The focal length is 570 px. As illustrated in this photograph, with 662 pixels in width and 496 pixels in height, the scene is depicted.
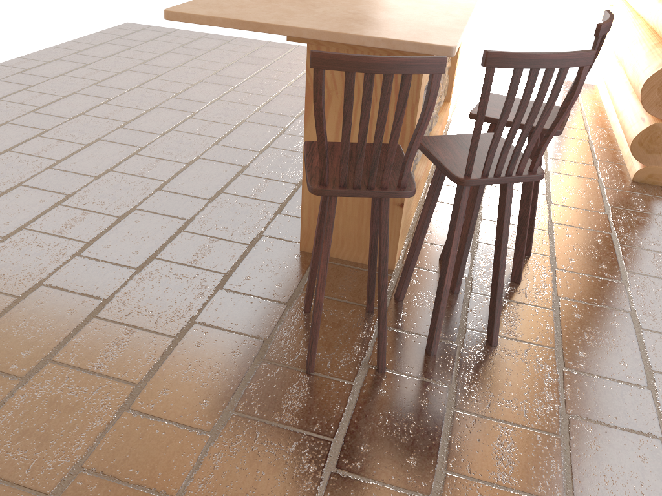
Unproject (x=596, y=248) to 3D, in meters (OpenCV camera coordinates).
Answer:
(1.57, 0.00, 3.40)

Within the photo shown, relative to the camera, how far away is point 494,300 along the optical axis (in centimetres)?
251

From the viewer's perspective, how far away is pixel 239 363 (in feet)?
7.94

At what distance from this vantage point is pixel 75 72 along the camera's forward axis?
564cm

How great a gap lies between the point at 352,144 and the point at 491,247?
4.60 feet

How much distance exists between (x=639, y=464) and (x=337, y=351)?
123 cm

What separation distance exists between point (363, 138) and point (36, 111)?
3.90m

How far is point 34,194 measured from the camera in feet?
11.6

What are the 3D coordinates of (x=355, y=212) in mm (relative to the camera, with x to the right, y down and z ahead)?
(129, -185, 2960)

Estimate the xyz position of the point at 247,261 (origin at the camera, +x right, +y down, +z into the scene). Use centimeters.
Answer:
(-44, 7, 307)

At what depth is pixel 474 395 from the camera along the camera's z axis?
2.35m

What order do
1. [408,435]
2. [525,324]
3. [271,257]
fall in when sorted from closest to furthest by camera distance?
[408,435] < [525,324] < [271,257]

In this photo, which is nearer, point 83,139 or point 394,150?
point 394,150

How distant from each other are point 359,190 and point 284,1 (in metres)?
1.21

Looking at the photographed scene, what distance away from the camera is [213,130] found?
15.1ft

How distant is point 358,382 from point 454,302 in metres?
0.76

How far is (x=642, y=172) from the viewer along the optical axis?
4189 millimetres

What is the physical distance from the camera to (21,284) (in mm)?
2785

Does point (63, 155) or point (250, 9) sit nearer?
point (250, 9)

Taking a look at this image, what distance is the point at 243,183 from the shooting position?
383 centimetres

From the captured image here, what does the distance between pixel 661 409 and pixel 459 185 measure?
1279 mm

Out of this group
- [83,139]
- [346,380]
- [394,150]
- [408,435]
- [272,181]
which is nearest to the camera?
[394,150]

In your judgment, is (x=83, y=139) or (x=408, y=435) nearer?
(x=408, y=435)
